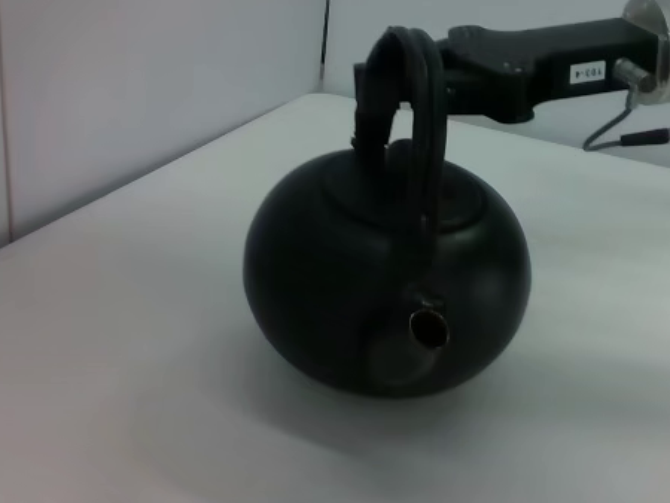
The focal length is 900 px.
Question: how far away is point (109, 460) from the camera in this shot
Answer: 389 mm.

Question: how far away is point (115, 337) from the camera in this shot
Answer: 472 mm.

Question: how far away is the teapot at (386, 274) from the camera in this shot
Answer: 373 mm.

Question: how far away is point (90, 70) from the camera in this shot
Answer: 584 mm.

